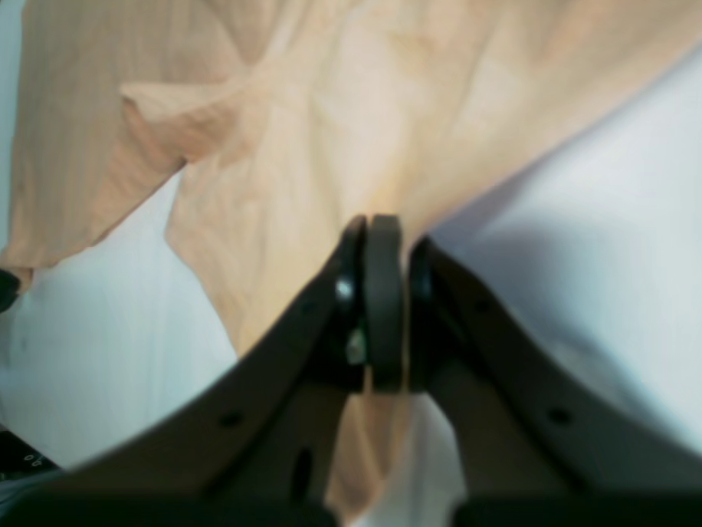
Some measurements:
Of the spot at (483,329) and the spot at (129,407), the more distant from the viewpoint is the spot at (129,407).
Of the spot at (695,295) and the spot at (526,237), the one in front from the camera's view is the spot at (695,295).
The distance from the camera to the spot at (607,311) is 9.7 cm.
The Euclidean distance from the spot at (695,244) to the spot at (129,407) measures 30.3 cm.
